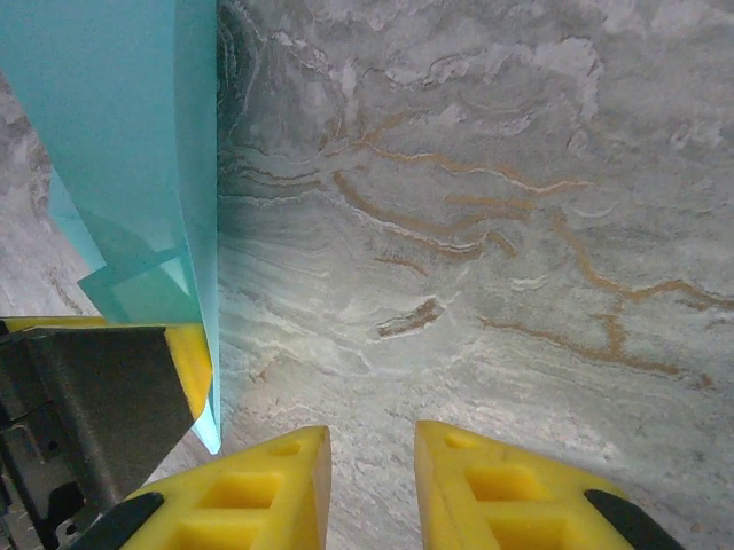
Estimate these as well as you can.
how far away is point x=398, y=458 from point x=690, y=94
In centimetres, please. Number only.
11.8
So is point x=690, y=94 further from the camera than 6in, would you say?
No.
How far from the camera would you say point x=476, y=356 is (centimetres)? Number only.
11.6
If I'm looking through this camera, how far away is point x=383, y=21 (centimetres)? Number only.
11.9
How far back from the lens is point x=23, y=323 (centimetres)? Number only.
17.2
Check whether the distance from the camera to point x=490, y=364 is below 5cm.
No.
